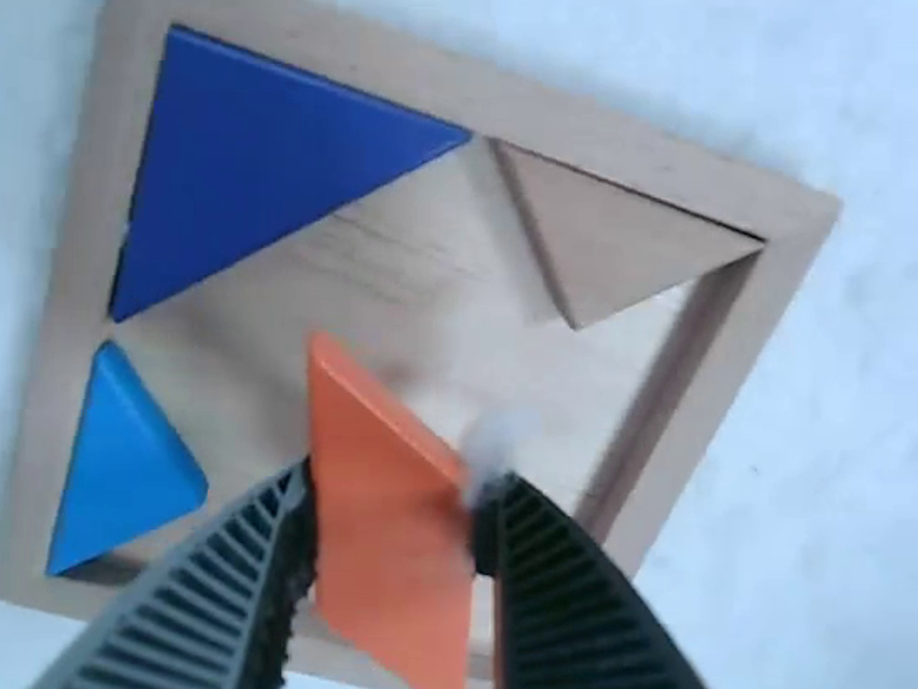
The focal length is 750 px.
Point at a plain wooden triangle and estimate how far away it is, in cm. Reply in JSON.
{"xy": [600, 238], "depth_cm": 12.9}
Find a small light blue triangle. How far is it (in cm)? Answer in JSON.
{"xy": [123, 465], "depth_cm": 13.9}
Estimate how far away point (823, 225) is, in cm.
13.0
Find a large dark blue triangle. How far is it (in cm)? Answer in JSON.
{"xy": [267, 145], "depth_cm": 12.0}
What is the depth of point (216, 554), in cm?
10.3
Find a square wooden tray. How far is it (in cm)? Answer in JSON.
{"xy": [784, 274], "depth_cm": 13.3}
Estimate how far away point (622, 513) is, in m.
0.149
